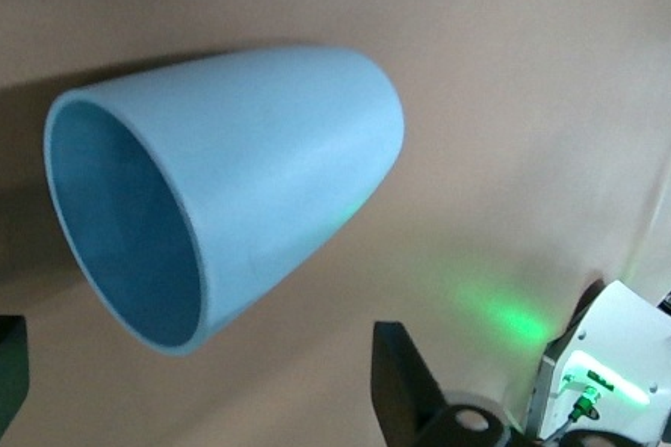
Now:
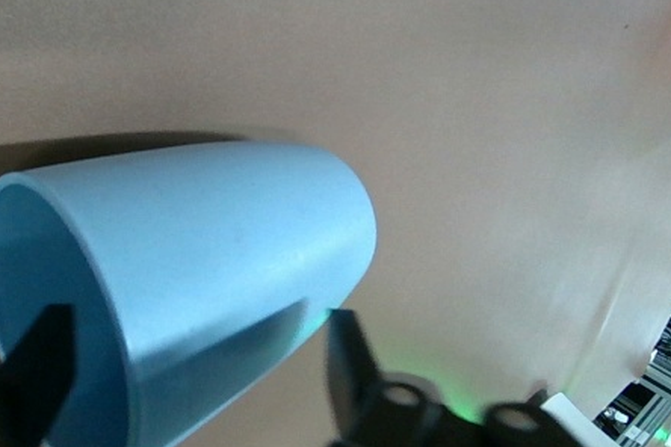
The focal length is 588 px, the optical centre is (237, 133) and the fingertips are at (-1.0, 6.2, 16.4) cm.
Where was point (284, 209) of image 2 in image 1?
[313, 101]
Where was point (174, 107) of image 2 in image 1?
[205, 27]
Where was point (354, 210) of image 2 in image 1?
[380, 101]
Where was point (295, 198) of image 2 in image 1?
[324, 91]
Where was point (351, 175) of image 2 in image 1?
[374, 69]
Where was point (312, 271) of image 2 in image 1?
[343, 157]
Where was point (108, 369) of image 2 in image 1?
[173, 251]
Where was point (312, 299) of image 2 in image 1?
[346, 184]
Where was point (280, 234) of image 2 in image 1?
[310, 124]
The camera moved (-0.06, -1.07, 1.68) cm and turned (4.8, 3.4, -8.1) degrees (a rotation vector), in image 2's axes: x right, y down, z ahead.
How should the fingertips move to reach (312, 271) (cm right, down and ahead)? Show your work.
Same point in image 1: (343, 157)
Lens distortion: small
With the camera's turn undone = (343, 157) rotated by (-4.8, -3.4, 8.1) degrees = (300, 218)
Shift in y = 218 - 271 = -53 px
Pixels from centre = 218 - 133 = 85 px
Depth = (focal length * move down - pixels from centre * move ahead) / shift = (588 * (-1.07) - 85 * 1.68) / (-53) = (-629.16 - 142.8) / (-53) = -771.96 / (-53) = 14.6 cm
Right of the camera = (x - centre x) * depth / focal length = (312 - 237) * 14.6 / 588 = 1.9 cm
Down from the camera = (y - centre y) * depth / focal length = (271 - 133) * 14.6 / 588 = 3.4 cm
From the fingertips = (right, down, depth) - fingertips = (1.9, 3.4, 14.6) - (-1.0, 6.2, 16.4) = (2.9, -2.8, -1.8) cm
Between the fingers? no
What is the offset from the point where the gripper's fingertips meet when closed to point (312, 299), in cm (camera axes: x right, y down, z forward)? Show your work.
Same point in image 1: (346, 184)
Lens distortion: small
With the camera's turn undone = (346, 184) rotated by (-4.8, -3.4, 8.1) degrees = (300, 246)
Shift in y = 246 - 299 = -53 px
Pixels from centre = 246 - 133 = 113 px
Depth = (focal length * move down - pixels from centre * move ahead) / shift = (588 * (-1.07) - 113 * 1.68) / (-53) = (-629.16 - 189.84) / (-53) = -819 / (-53) = 15.5 cm
Right of the camera = (x - centre x) * depth / focal length = (312 - 237) * 15.5 / 588 = 2.0 cm
Down from the camera = (y - centre y) * depth / focal length = (299 - 133) * 15.5 / 588 = 4.4 cm
From the fingertips = (right, down, depth) - fingertips = (2.0, 4.4, 15.5) - (-1.0, 6.2, 16.4) = (3.0, -1.8, -0.9) cm
Between the fingers? no
